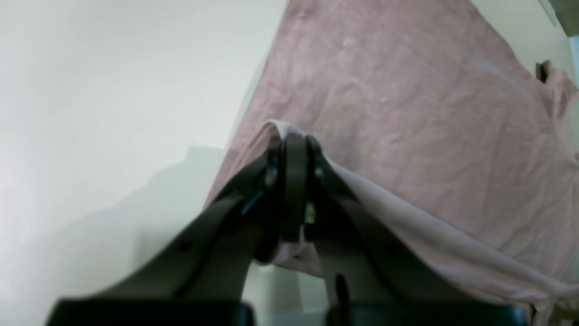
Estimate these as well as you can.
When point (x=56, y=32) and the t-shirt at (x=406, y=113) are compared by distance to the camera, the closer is point (x=56, y=32).
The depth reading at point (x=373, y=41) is 237 mm.
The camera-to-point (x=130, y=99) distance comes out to 153 mm.
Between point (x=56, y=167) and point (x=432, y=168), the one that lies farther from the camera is point (x=432, y=168).
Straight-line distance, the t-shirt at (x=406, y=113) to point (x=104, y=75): 248 mm.
